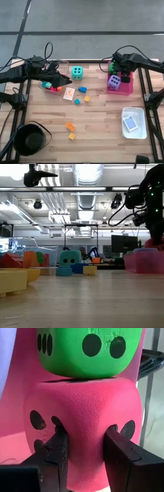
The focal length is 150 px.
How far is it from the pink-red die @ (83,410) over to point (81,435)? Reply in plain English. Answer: About 0.6 inches, straight-line.
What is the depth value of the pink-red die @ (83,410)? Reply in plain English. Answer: 3.6 inches, roughly.
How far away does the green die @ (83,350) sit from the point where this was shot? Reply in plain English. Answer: Estimated at 4.3 inches.
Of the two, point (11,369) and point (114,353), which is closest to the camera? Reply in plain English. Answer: Point (114,353).
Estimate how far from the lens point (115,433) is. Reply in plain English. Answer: The camera is 3.6 inches from point (115,433).
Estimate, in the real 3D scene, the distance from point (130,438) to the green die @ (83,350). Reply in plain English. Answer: Straight line: 3.1 inches.
